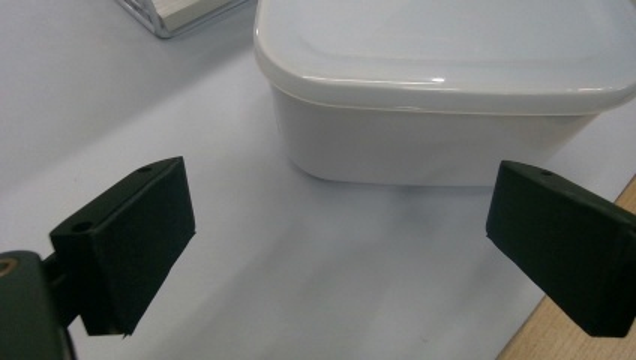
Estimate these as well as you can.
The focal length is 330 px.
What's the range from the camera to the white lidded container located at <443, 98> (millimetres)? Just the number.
93
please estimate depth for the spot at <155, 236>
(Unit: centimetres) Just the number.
7.6
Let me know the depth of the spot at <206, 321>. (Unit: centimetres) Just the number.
11.9
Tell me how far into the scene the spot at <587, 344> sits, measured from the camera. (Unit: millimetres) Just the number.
116
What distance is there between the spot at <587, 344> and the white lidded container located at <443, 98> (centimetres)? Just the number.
10.4
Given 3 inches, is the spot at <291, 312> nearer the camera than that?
no
